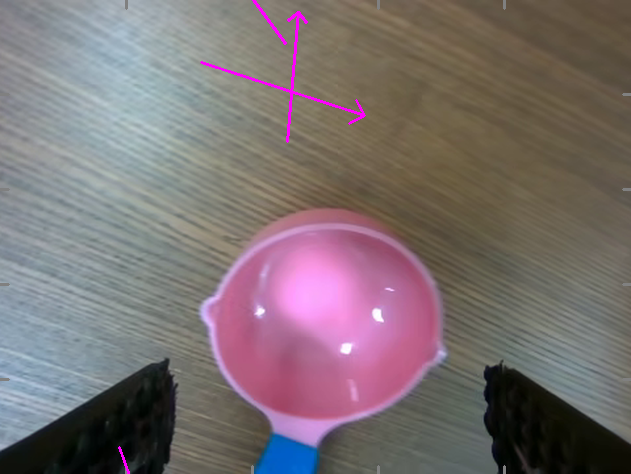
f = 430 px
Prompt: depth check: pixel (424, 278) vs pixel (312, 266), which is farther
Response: Pixel (312, 266).

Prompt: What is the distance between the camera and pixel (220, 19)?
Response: 0.160 m.

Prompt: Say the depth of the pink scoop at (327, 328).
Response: 0.170 m.

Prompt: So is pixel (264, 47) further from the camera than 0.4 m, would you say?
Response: No.

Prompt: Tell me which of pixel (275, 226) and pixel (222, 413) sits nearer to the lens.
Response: Pixel (275, 226).

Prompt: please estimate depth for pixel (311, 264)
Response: 0.161 m.

